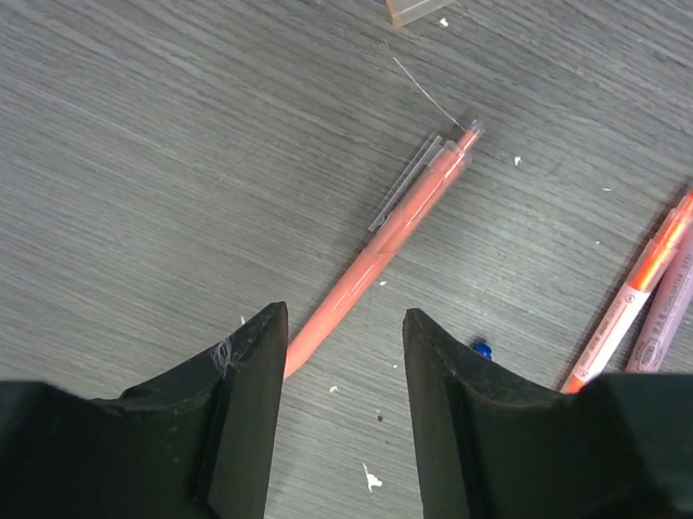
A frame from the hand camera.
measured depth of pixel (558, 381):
19.9 centimeters
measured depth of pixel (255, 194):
17.3 centimeters
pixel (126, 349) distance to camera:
21.4 centimeters
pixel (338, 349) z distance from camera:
20.2 centimeters
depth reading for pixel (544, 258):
17.4 centimeters
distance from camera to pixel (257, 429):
10.2 centimeters
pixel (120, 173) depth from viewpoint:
17.4 centimeters
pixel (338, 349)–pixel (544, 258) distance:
10.0 centimeters
